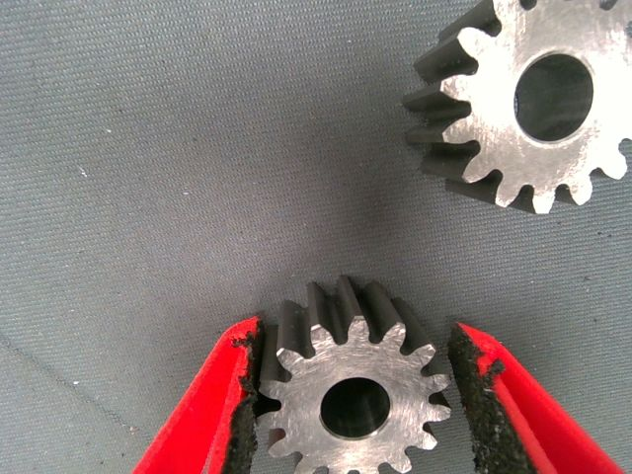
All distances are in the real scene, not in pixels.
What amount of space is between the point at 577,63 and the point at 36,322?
13.0 centimetres

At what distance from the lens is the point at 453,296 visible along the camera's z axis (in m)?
0.10

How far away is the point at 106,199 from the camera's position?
0.09m

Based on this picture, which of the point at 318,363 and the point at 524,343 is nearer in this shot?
the point at 318,363

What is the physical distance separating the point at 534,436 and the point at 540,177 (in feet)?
0.15

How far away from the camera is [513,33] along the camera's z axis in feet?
0.21

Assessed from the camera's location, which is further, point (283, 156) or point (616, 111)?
point (283, 156)

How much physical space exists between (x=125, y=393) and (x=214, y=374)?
1.74 inches

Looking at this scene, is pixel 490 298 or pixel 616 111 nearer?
pixel 616 111

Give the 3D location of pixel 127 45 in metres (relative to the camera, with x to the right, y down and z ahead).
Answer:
(-0.042, -0.042, 0.081)

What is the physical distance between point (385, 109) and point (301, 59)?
22mm

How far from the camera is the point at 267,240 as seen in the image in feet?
0.31

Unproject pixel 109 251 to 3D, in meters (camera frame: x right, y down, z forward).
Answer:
(-0.051, 0.003, 0.092)

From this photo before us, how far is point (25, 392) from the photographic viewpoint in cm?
10.0

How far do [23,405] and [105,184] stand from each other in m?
0.07

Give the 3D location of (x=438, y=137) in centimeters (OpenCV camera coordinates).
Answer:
(2.1, -1.9, 6.9)

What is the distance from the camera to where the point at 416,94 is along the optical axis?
80 millimetres

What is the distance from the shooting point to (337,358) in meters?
0.08

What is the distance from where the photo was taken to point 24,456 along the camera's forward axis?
0.342ft

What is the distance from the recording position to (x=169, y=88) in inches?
3.30

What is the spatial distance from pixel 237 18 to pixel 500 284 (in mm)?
91
